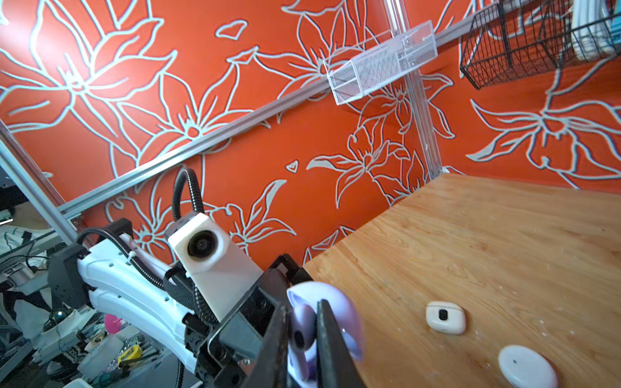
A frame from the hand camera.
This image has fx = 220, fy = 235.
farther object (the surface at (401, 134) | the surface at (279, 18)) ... surface at (401, 134)
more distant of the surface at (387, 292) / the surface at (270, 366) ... surface at (387, 292)
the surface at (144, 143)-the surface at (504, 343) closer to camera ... surface at (504, 343)
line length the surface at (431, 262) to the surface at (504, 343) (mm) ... 171
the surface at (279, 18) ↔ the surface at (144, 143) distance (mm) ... 467
